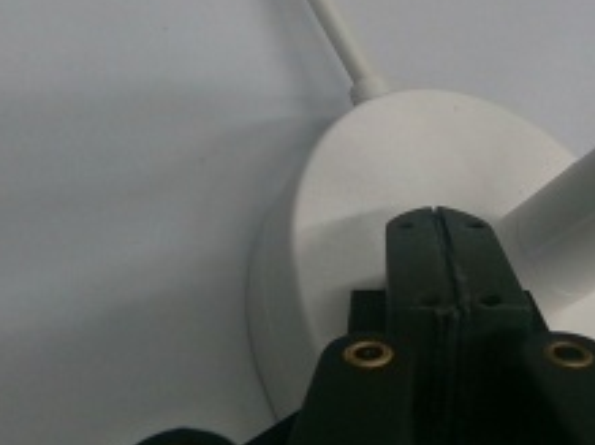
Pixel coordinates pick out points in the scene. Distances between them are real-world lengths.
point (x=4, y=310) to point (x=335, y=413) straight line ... 3.2in
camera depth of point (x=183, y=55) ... 6.3in
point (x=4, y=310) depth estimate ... 4.6in
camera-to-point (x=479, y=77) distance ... 8.0in
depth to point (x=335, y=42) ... 6.6in
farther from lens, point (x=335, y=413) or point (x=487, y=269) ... Point (x=487, y=269)
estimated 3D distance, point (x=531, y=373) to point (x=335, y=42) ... 4.9in
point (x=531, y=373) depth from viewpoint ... 2.6in
